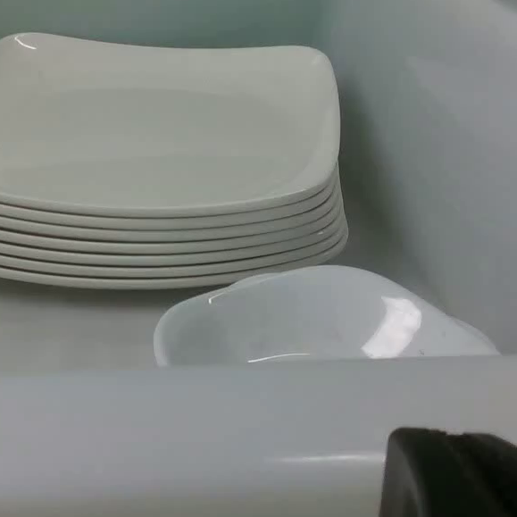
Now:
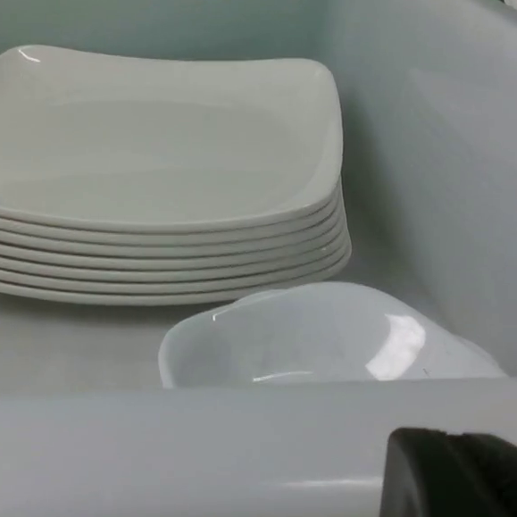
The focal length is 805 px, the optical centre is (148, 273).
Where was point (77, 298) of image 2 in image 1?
[72, 283]
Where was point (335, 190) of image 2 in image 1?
[332, 175]
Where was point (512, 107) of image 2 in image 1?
[509, 89]
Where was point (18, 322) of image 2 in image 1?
[13, 308]
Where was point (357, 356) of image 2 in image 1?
[353, 338]
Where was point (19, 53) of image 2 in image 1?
[15, 40]
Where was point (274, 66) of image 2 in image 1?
[271, 53]
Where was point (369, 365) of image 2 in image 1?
[365, 347]
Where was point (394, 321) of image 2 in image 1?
[390, 303]
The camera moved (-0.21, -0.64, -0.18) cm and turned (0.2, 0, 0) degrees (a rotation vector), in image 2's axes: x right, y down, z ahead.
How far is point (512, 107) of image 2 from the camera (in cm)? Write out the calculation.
Match in image 1: (509, 89)
Lens distortion: small
Corrected for the turn = (509, 89) rotated by (-0.2, 0, 0) degrees = (509, 92)
Shift in y = 92 - 107 = -15 px
Pixels from centre = 92 - 273 = -181 px
Depth = (focal length * move down - pixels from centre * move ahead) / shift = (805 * (-0.64) - (-181) * (-0.18)) / (-15) = (-515.2 - 32.58) / (-15) = -547.78 / (-15) = 36.5 cm
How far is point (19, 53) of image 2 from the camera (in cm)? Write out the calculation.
Match in image 1: (15, 40)
Lens distortion: small
Corrected for the turn = (15, 40) rotated by (-0.2, 0, 0) degrees = (15, 43)
Shift in y = 43 - 53 = -10 px
Pixels from centre = 43 - 273 = -230 px
Depth = (focal length * move down - pixels from centre * move ahead) / shift = (805 * (-0.64) - (-230) * (-0.18)) / (-10) = (-515.2 - 41.4) / (-10) = -556.6 / (-10) = 55.7 cm
